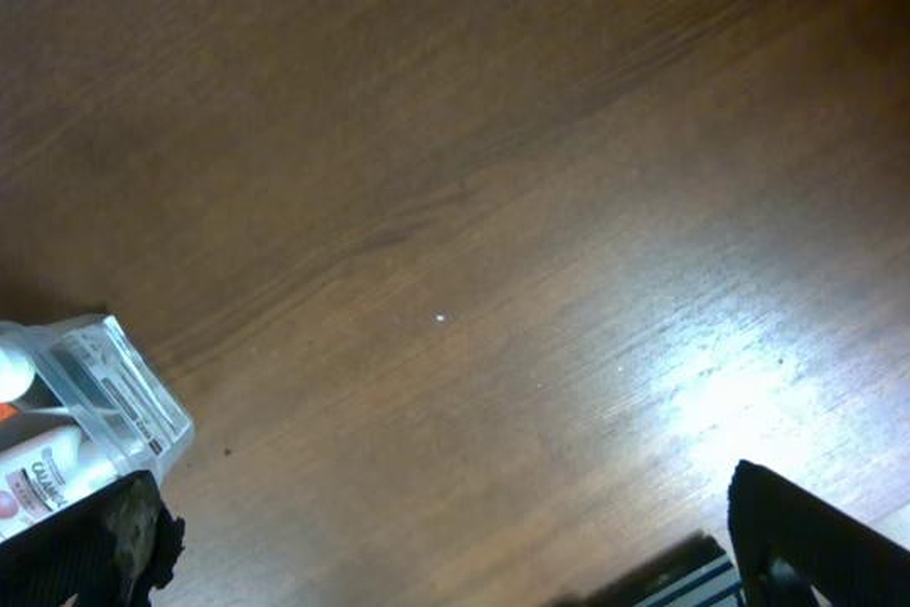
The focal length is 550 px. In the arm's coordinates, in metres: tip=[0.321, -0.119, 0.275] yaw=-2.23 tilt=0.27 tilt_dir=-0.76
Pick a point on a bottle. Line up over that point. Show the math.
Bottle: pixel (9, 491)
Where the gripper would land: (415, 286)
Error right in the image ~ -0.270 m
Error up in the image ~ -0.135 m
Image right, in the arm's axes = (cos(yaw), sin(yaw)) = (cos(-2.23), sin(-2.23)) = (-0.612, -0.790)
Image up, in the arm's axes = (-sin(yaw), cos(yaw)) = (0.790, -0.612)
Move = error right * image right + error up * image up = -0.270 * (-0.612, -0.790) + (-0.135) * (0.790, -0.612) = (0.059, 0.296) m
Goal = tip + move = (0.321, -0.119) + (0.059, 0.296) = (0.380, 0.177) m
Distance to move = sqrt(0.059**2 + 0.296**2) = 0.302 m
Lined up to begin with (within 0.02 m)? 0.302 >= 0.02, so no
